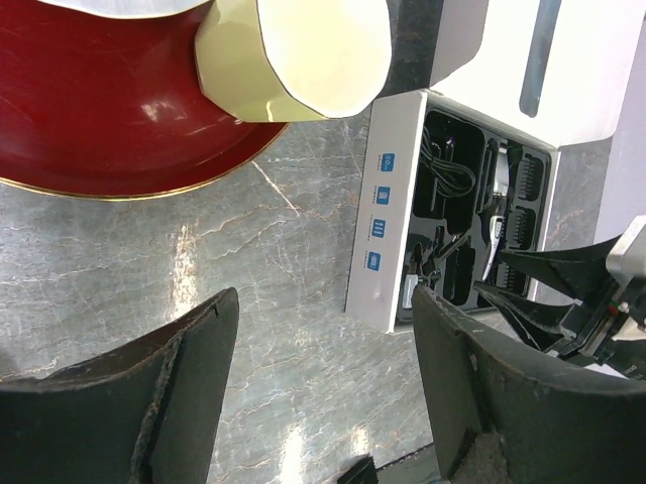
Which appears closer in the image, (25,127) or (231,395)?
(25,127)

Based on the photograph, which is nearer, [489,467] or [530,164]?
[489,467]

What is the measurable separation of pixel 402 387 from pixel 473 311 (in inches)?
4.90

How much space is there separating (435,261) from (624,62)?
0.30 meters

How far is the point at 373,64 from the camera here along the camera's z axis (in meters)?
0.21

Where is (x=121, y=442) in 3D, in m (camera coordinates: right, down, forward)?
(-0.034, 0.033, 0.065)

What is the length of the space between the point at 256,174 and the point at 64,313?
0.520 ft

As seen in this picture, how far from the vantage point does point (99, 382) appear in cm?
6.2

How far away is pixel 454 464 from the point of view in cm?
9.8

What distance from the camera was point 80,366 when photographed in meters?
0.08

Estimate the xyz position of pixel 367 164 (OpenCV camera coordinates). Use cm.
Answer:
(3.6, -7.3, 36.7)

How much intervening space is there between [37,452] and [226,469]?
1.085 feet

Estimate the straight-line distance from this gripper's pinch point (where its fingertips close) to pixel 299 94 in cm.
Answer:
9.5

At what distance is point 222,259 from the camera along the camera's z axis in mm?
301

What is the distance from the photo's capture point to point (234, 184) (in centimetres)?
29.7

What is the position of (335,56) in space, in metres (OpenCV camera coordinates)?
(0.003, -0.093, 0.196)

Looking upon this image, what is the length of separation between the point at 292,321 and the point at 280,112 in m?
0.20

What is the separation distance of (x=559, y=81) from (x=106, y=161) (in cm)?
46.9

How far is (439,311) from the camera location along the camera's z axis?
112 millimetres

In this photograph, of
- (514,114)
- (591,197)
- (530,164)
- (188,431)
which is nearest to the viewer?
(188,431)

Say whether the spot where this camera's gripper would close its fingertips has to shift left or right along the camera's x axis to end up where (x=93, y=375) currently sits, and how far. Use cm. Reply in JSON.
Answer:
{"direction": "left", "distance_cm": 3.9}

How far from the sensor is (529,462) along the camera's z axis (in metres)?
0.07

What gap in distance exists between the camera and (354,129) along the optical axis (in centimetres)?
35.9

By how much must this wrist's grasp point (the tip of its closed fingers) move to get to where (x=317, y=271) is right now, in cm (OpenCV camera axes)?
(-0.8, 0.7, 21.0)

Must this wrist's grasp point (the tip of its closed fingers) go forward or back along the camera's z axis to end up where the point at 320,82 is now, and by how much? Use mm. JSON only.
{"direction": "forward", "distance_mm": 41}

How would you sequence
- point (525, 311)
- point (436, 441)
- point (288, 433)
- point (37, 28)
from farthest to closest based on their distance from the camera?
point (288, 433) → point (525, 311) → point (37, 28) → point (436, 441)

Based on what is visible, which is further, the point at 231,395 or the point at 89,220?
the point at 231,395
